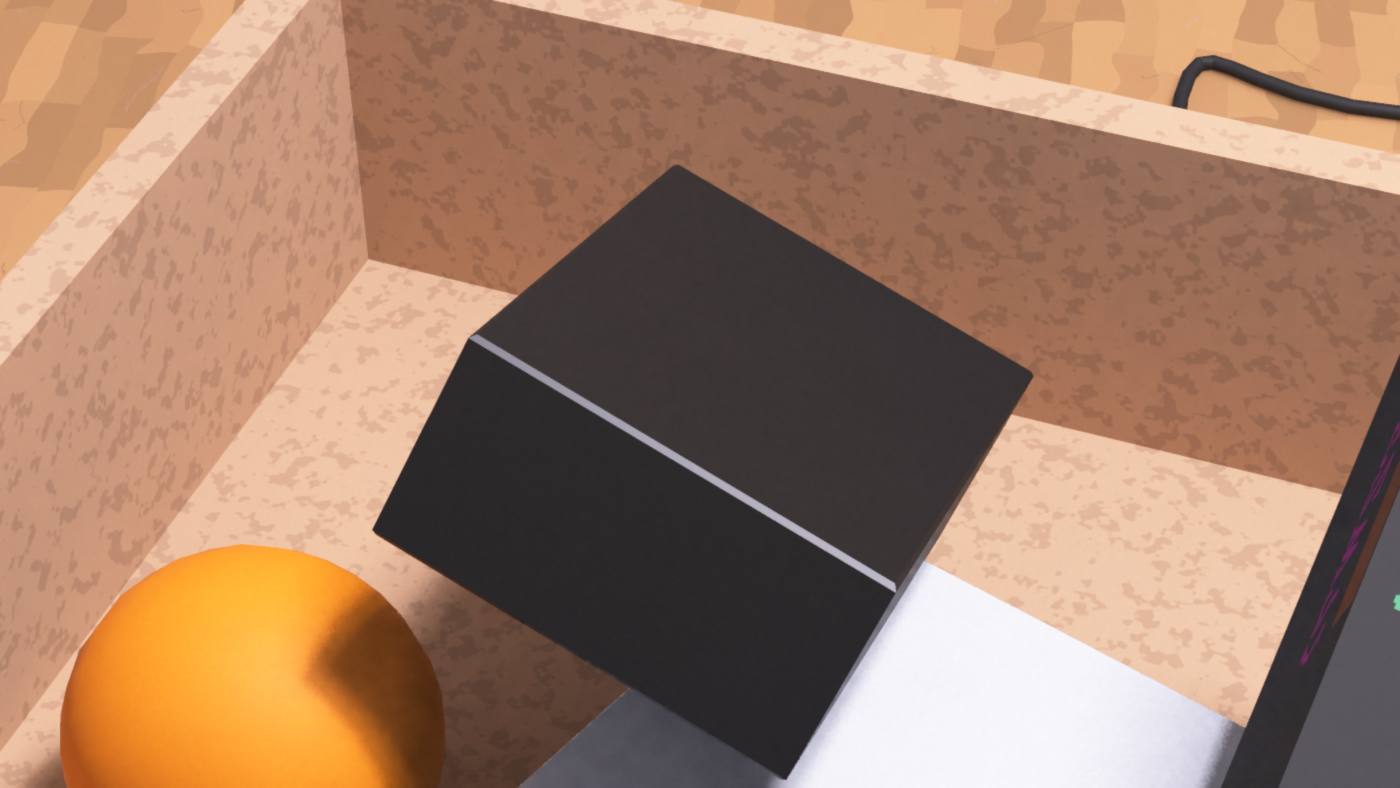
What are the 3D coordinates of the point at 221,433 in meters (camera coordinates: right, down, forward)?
(-0.092, 0.008, 0.655)

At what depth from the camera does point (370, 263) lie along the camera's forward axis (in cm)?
70.2

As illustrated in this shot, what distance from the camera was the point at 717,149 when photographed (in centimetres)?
64.8

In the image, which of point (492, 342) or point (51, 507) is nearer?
point (492, 342)

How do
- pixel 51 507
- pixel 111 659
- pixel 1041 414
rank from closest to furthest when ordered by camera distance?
1. pixel 111 659
2. pixel 51 507
3. pixel 1041 414

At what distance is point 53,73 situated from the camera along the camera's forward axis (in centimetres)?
76.0

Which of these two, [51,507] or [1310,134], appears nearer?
[51,507]

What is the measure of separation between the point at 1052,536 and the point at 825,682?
0.500 feet

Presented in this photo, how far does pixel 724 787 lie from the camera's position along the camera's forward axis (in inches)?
21.14

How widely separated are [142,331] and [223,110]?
4.4 centimetres

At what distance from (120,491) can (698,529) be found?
0.167m

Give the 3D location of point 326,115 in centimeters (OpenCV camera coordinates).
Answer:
(-7.3, -5.4, 66.7)

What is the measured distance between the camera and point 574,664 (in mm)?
613

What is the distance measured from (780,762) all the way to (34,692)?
17.0 centimetres

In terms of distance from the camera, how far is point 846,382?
53.8 centimetres

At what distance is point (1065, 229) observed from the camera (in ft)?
2.061

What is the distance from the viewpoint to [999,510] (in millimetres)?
642
